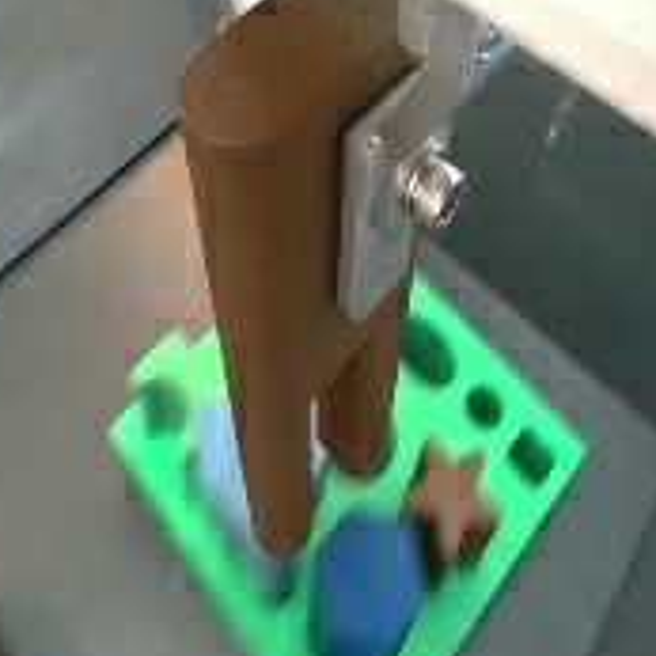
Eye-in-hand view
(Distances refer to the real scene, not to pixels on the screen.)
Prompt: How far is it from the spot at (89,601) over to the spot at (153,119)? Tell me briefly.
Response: Best guess: 0.354 m.

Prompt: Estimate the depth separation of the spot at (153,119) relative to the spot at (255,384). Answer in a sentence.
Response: The spot at (153,119) is 0.439 m farther back.

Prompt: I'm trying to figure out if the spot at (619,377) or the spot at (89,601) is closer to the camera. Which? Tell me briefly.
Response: Closer: the spot at (89,601)

